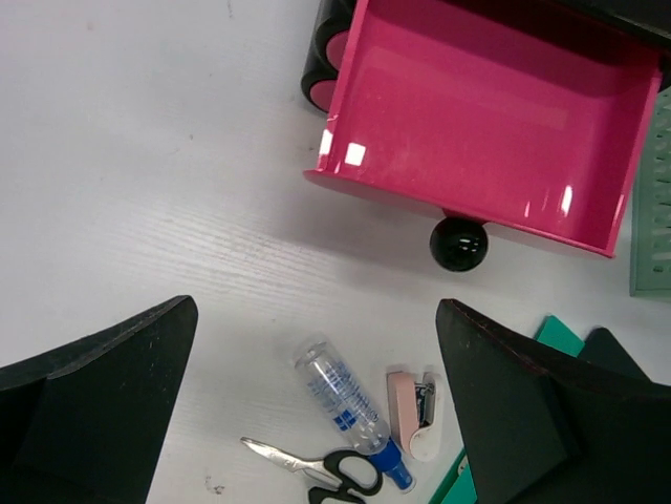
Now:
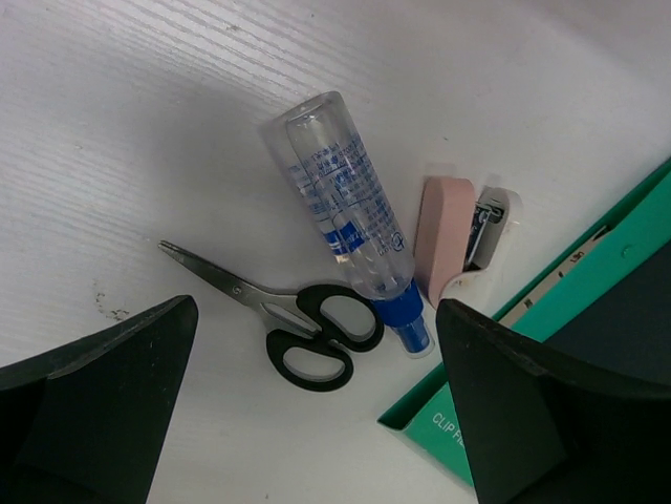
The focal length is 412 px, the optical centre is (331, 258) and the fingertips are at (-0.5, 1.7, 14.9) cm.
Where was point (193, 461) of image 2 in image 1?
out of view
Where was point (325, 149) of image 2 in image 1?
[325, 371]
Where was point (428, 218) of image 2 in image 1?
[391, 398]
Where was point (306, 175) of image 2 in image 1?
[317, 387]
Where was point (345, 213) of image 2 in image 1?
[342, 405]
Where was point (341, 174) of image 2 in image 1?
[336, 383]
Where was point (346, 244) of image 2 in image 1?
[346, 423]
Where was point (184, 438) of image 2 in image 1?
out of view
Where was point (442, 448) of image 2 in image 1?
out of view
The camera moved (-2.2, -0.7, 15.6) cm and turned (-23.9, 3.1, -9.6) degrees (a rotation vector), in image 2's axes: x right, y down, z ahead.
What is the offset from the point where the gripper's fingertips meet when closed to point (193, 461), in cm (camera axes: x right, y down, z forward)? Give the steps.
Same point in image 1: out of view, so can't triangulate
Depth ≈ 22.1 cm
Right of the camera = (x - centre x) * depth / focal length = (193 - 331) * 22.1 / 412 = -7.4 cm
Down from the camera = (y - centre y) * depth / focal length = (461 - 258) * 22.1 / 412 = 10.9 cm
Offset = (right, down, depth) - fingertips = (-7.4, 10.9, 22.1) - (-0.5, 1.7, 14.9) = (-6.9, 9.2, 7.2) cm
Would the fingertips close on that exact spot? no
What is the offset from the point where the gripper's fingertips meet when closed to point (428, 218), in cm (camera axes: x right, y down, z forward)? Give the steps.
Same point in image 1: (391, 398)
Lens distortion: small
Corrected for the turn = (391, 398) rotated by (23.9, -3.1, 9.6) degrees = (357, 227)
Disparity in x = 357 - 428 = -71 px
Pixels from centre = 357 - 331 = 26 px
Depth = (focal length * move right - pixels from centre * move ahead) / disparity = (412 * (-2.2) - 26 * 15.6) / (-71) = (-906.4 - 405.6) / (-71) = -1312 / (-71) = 18.5 cm
Right of the camera = (x - centre x) * depth / focal length = (428 - 331) * 18.5 / 412 = 4.4 cm
Down from the camera = (y - centre y) * depth / focal length = (218 - 258) * 18.5 / 412 = -1.8 cm
Offset = (right, down, depth) - fingertips = (4.4, -1.8, 18.5) - (-0.5, 1.7, 14.9) = (4.9, -3.5, 3.6) cm
Would the fingertips close on that exact spot? no
